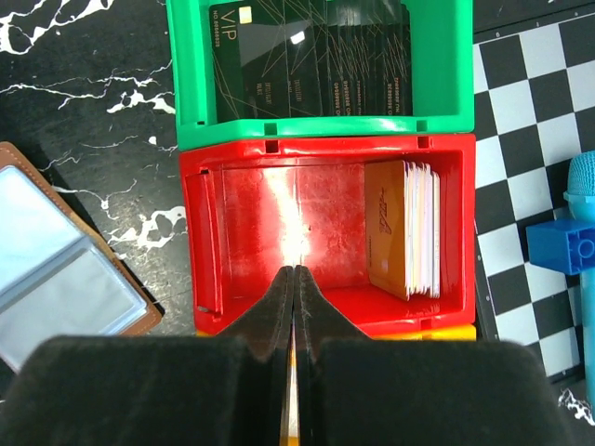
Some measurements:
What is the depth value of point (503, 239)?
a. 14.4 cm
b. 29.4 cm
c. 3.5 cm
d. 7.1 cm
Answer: b.
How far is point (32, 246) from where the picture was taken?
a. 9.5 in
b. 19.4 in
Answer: a.
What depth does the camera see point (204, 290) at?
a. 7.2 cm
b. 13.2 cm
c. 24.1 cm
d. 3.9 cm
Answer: c.
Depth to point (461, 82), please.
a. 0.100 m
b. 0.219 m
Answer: b.
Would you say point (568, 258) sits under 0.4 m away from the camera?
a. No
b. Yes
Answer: b.
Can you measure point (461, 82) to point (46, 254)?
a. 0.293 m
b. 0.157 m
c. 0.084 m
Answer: a.
